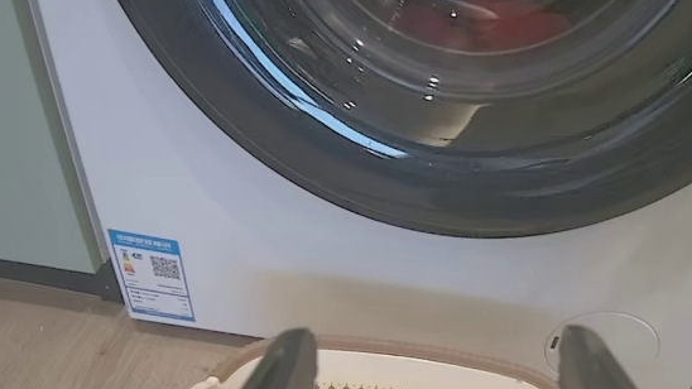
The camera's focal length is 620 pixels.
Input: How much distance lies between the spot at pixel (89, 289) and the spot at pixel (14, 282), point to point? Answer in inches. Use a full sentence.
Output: The straight-line distance between the spot at pixel (89, 289) and the spot at pixel (14, 282) is 5.1 inches.
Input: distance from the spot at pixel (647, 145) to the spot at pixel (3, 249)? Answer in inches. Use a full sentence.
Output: Measured in 3D, the distance from the spot at pixel (647, 145) to the spot at pixel (3, 249) is 24.5 inches.
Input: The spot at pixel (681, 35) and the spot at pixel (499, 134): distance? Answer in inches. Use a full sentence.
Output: distance from the spot at pixel (681, 35) to the spot at pixel (499, 134) is roughly 5.3 inches
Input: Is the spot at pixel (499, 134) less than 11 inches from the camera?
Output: no
